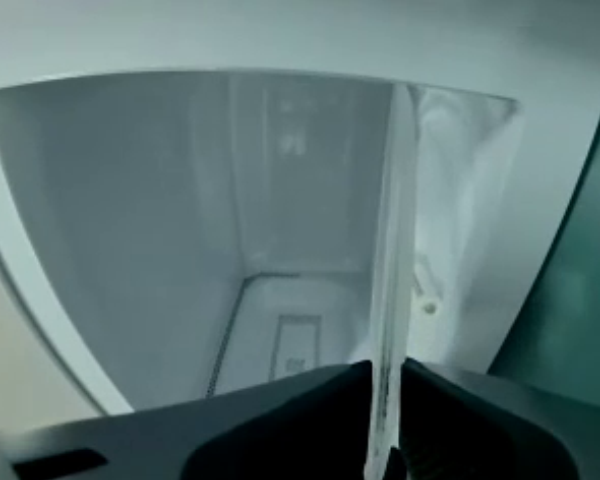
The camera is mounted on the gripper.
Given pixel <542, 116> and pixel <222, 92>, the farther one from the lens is pixel <222, 92>.
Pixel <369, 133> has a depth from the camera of 33.6 cm.
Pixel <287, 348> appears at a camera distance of 37.1 cm.
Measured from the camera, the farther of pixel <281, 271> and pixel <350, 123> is pixel <281, 271>.
